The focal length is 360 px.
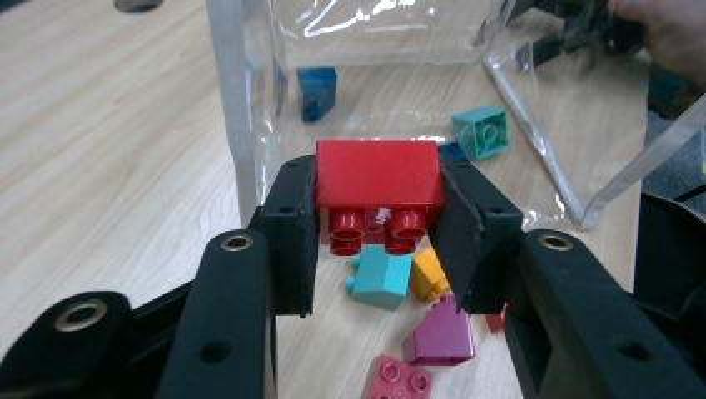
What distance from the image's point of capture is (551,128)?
325 millimetres

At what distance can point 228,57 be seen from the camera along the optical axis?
11.8 cm

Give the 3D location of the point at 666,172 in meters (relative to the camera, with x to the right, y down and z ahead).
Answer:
(1.047, -0.093, 1.195)

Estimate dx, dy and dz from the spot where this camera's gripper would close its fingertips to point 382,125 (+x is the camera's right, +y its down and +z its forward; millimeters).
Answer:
(20, -59, 203)

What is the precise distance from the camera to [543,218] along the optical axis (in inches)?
10.69

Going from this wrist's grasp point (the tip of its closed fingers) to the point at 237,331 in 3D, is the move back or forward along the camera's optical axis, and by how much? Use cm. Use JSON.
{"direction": "back", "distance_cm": 5.5}

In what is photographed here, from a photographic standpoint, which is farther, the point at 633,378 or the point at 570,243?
the point at 570,243

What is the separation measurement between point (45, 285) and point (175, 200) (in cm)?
8.8

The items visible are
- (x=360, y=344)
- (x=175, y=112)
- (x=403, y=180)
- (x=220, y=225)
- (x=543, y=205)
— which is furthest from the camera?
(x=175, y=112)

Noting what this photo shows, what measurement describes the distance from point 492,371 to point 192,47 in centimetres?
37.1

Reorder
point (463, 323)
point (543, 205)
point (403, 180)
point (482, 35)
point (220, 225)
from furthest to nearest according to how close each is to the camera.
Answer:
point (482, 35) > point (543, 205) > point (220, 225) > point (463, 323) > point (403, 180)

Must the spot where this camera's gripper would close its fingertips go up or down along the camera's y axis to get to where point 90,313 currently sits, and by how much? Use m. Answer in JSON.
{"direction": "down", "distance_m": 0.023}

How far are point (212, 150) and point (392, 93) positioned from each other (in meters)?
0.166

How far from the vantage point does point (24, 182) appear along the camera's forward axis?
10.04 inches

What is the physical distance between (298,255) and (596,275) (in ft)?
0.191

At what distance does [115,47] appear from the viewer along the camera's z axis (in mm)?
341

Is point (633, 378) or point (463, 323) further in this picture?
point (463, 323)

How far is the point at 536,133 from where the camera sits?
0.308m

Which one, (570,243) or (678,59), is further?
(678,59)

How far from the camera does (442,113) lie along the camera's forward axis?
32.5 centimetres

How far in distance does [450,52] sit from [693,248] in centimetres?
30.2

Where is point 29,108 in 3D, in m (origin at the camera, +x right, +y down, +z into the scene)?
(-0.263, -0.074, 0.292)

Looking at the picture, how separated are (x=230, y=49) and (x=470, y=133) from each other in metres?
0.213

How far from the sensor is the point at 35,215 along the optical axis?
0.242 meters

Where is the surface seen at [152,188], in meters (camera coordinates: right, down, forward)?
(-0.145, -0.008, 0.260)

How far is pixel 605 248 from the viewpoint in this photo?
0.860 ft

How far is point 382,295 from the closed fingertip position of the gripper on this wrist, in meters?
0.116
